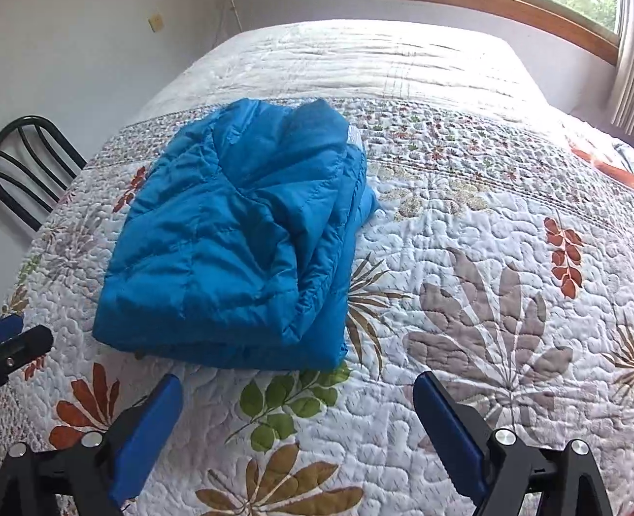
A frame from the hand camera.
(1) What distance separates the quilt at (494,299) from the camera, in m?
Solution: ~0.235 m.
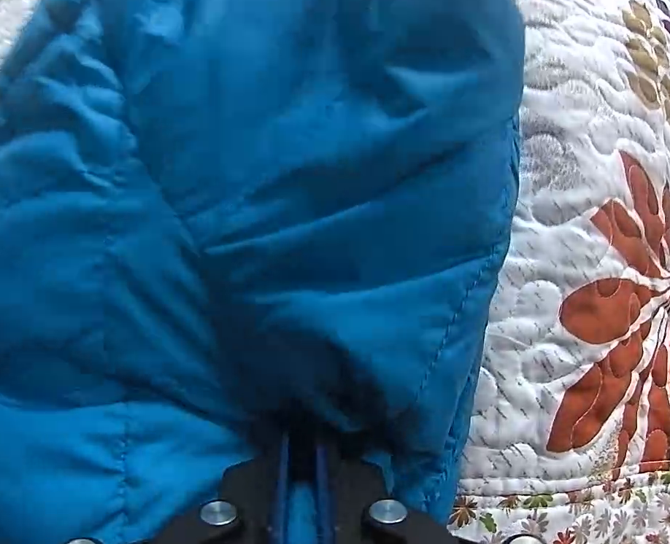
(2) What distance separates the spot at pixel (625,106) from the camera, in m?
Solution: ~0.184 m.
